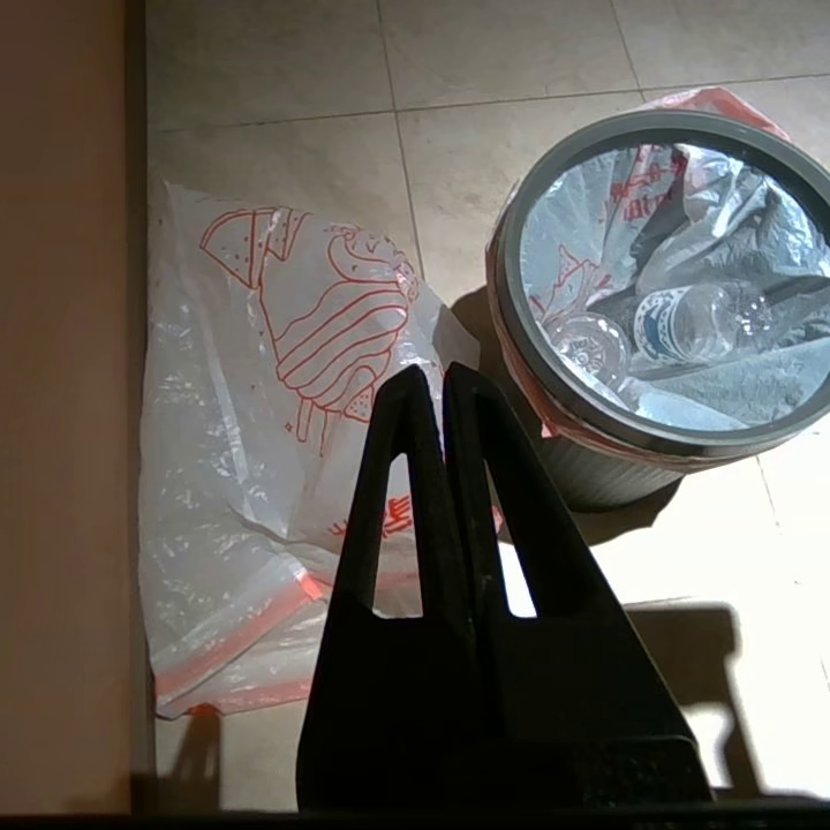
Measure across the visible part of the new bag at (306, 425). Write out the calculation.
Actual span ≈ 41.4 cm
Opposite edges: (295, 700), (316, 215)
Span in pixels = sqrt((316 - 295)^2 + (700 - 215)^2) = 485 px
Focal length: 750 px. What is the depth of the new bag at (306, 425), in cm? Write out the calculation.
Distance = focal length * actual span / span in pixels = 750 * 41.4 / 485 = 64.0 cm
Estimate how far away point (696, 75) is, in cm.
95.9
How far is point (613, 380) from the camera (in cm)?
48.6
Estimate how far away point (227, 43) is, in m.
0.96
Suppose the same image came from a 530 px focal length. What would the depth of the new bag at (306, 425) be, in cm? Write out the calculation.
Distance = focal length * actual span / span in pixels = 530 * 41.4 / 485 = 45.2 cm
